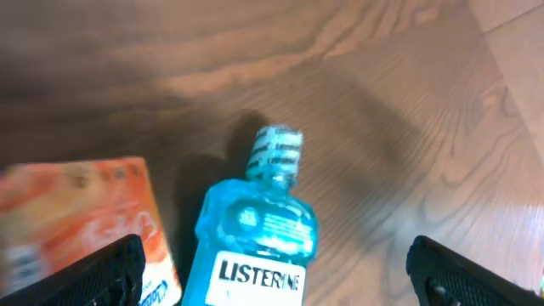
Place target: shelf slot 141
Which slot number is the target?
Slot 141
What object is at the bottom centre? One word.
Bottle
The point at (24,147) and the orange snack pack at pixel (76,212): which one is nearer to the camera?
the orange snack pack at pixel (76,212)
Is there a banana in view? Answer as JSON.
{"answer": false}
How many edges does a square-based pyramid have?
Eight edges
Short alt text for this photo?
Mouthwash and an orange package on wood
